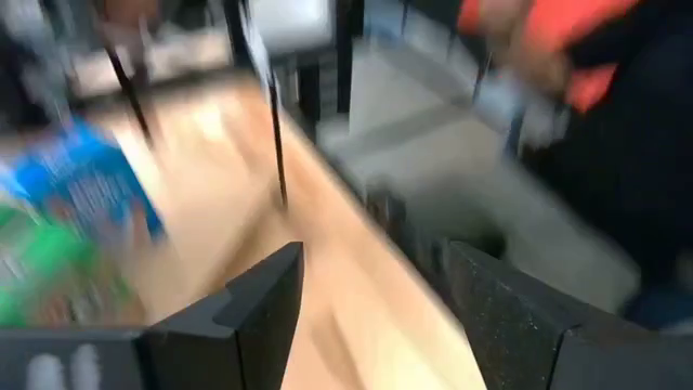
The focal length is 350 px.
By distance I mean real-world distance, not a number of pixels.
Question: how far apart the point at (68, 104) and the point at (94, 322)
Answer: about 541 mm

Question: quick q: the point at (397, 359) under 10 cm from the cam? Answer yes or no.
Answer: no

